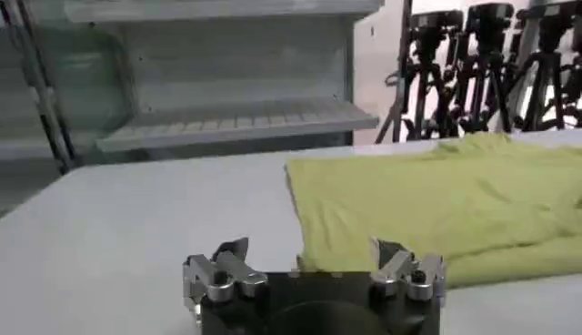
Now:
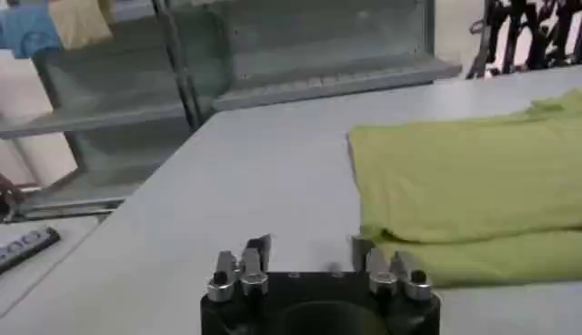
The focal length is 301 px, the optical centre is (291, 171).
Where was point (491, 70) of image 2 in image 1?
[405, 121]
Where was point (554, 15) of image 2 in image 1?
[455, 77]
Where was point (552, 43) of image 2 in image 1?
[454, 101]
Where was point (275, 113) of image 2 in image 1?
[154, 174]
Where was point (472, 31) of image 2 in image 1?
[387, 83]
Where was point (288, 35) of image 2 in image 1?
[202, 69]
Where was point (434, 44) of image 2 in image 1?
[353, 92]
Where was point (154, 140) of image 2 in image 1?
[23, 179]
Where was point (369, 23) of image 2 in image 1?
[290, 64]
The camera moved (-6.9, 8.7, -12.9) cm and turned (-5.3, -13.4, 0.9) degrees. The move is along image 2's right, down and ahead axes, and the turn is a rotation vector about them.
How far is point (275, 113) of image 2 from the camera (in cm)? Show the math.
Same point in image 1: (154, 174)
Lens distortion: small
Corrected for the turn = (154, 174) rotated by (5.3, 13.4, -0.9) degrees = (232, 148)
Disparity in x = 232 - 275 = -43 px
Pixels from centre = 232 - 291 = -59 px
Depth = (focal length · move right - pixels from centre · move ahead) / disparity = (301 · (-6.9) - (-59) · (-12.9)) / (-43) = (-2076.9 - 761.1) / (-43) = -2838 / (-43) = 66.0 cm
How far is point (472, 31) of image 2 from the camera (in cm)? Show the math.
Same point in image 1: (387, 83)
Lens distortion: small
Corrected for the turn = (387, 83) rotated by (5.3, 13.4, -0.9) degrees = (476, 37)
Disparity in y = 37 - 31 = 6 px, too small to triangulate
Depth by eye ≈ 126.4 cm
